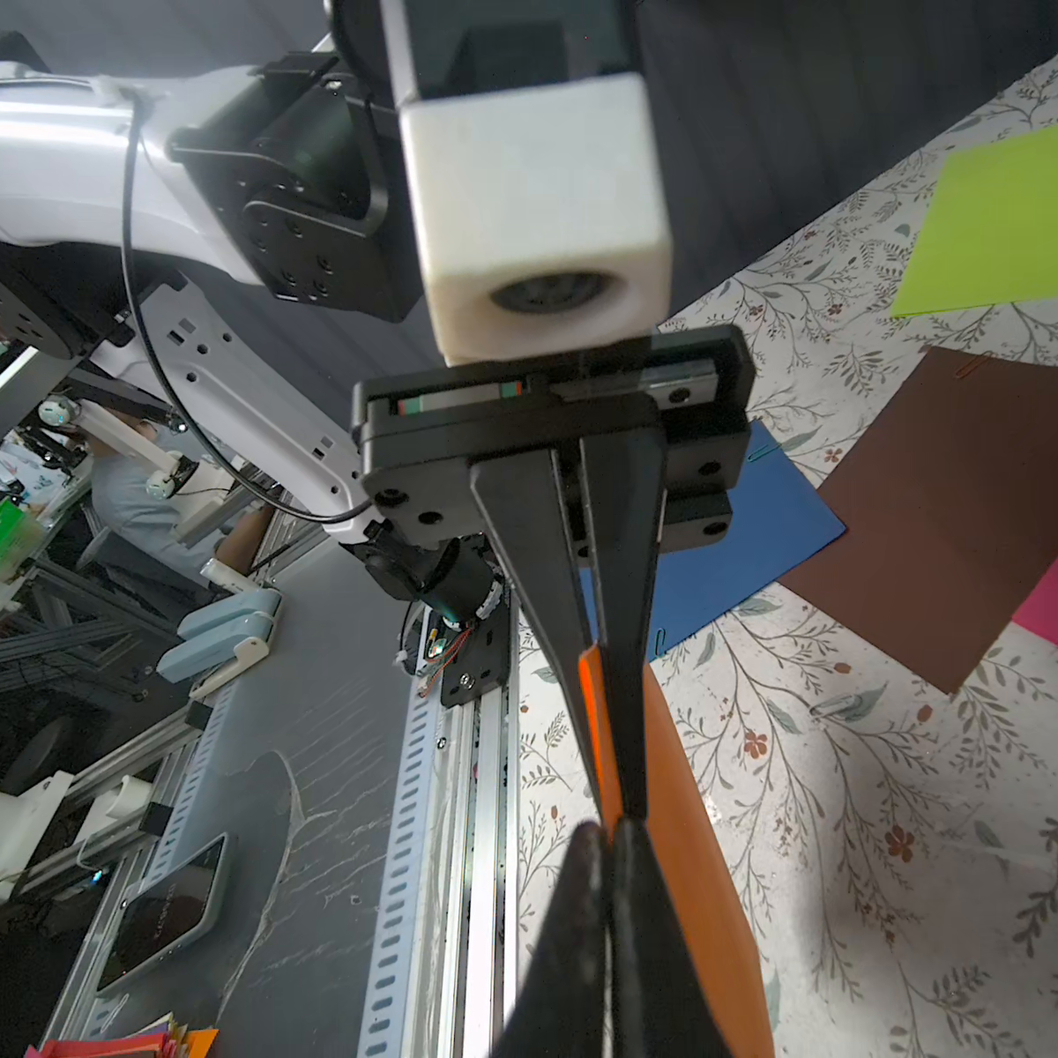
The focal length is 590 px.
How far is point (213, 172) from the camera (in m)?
0.220
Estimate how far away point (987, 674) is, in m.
0.306
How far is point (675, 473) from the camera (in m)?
0.169
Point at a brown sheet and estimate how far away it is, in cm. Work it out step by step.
Position in the image: (962, 494)
Opposite edges: (856, 633), (1053, 367)
Size in pixels = √((1053 - 856)² + (633 - 367)²) = 331 px
Physical size ≈ 20.8 cm
Distance from the camera = focal length · physical size / size in pixels = 590 · 20.8 / 331 = 37.1 cm
